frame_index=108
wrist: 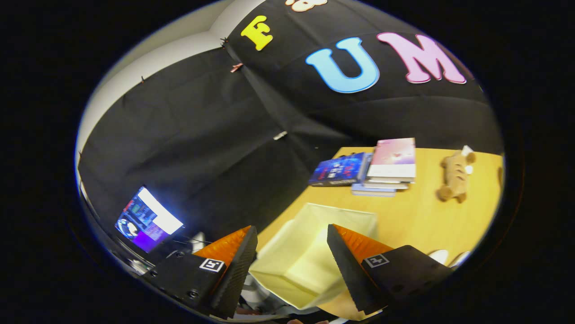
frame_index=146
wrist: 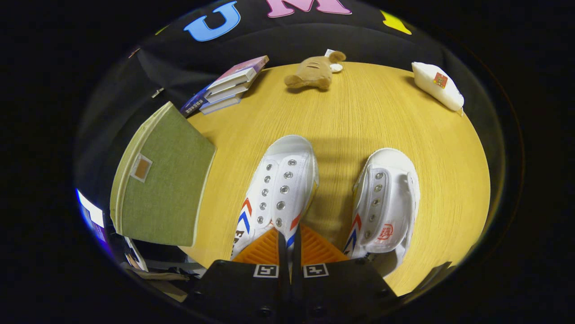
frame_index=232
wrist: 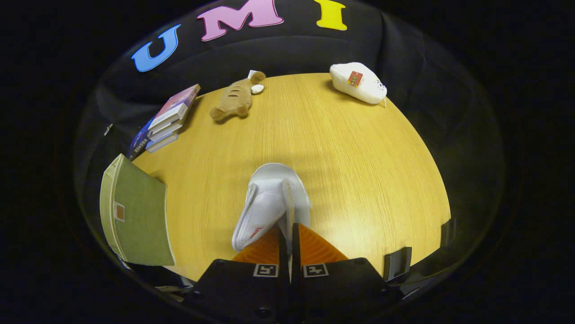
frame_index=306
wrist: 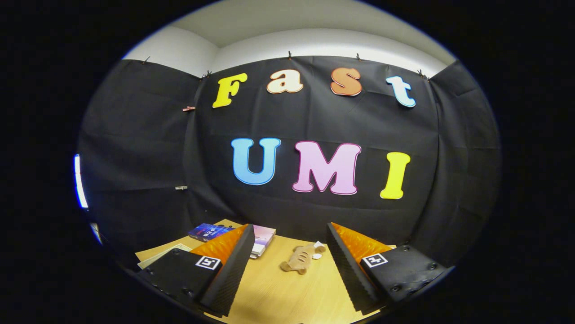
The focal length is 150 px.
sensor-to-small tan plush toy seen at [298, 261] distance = 49.5cm
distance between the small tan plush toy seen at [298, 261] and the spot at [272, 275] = 13.3cm
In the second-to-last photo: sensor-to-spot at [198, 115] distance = 43.1cm
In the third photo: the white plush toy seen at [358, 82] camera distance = 30.2cm
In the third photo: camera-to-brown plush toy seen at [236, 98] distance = 35.8cm
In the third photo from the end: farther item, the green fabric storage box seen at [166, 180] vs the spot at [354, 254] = the green fabric storage box seen at [166, 180]
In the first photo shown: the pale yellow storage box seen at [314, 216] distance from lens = 40.4cm
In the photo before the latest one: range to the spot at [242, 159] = 31.1cm
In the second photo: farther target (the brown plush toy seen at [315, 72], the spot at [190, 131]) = the brown plush toy seen at [315, 72]
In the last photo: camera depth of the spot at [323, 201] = 78.5cm
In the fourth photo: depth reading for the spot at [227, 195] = 97.8cm
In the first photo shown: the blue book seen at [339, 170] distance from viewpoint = 63.3cm
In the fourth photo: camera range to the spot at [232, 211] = 98.9cm
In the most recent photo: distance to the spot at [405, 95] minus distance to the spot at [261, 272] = 13.6cm
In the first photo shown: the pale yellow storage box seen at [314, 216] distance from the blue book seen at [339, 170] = 30.9cm
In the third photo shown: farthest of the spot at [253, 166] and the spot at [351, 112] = the spot at [351, 112]
